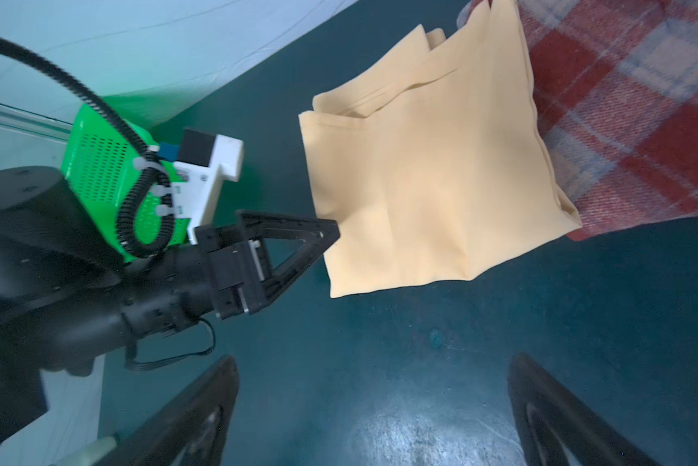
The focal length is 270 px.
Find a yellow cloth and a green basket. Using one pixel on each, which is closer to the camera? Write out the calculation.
Yellow cloth: pixel (432, 180), depth: about 24.5 cm
Green basket: pixel (101, 175), depth: about 55.5 cm
Comparison: 24.5 < 55.5
Answer: yellow cloth
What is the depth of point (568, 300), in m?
0.209
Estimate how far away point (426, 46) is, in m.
0.263
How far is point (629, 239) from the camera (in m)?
0.197
